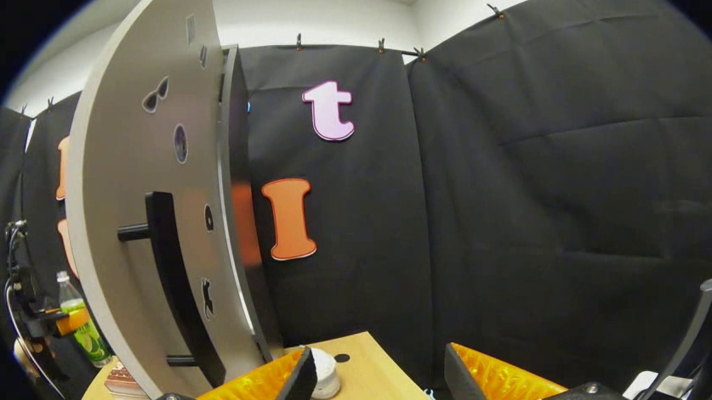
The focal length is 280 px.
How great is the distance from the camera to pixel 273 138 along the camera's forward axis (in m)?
1.068

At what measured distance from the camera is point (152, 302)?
0.130 meters

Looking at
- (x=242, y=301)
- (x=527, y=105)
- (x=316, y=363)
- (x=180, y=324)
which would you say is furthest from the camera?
(x=527, y=105)

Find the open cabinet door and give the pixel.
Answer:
(144,195)

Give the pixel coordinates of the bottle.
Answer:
(93, 345)

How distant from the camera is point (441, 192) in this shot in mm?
1192

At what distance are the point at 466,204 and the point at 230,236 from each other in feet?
2.979

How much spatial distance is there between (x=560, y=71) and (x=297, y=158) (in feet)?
3.342

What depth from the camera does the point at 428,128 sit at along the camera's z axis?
1.246m

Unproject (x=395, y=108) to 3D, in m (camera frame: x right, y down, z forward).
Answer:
(0.181, -0.508, 1.243)

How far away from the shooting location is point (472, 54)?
90.5cm

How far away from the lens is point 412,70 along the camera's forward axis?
129.0 centimetres

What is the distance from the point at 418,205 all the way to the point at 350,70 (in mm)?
812

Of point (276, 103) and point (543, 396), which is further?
point (276, 103)

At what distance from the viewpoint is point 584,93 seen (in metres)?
0.485

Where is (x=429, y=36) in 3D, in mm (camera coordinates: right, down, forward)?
(408, -1137, 1319)

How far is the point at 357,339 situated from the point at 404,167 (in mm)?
885

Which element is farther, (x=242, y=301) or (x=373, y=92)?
(x=373, y=92)

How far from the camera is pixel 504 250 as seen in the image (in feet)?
2.764
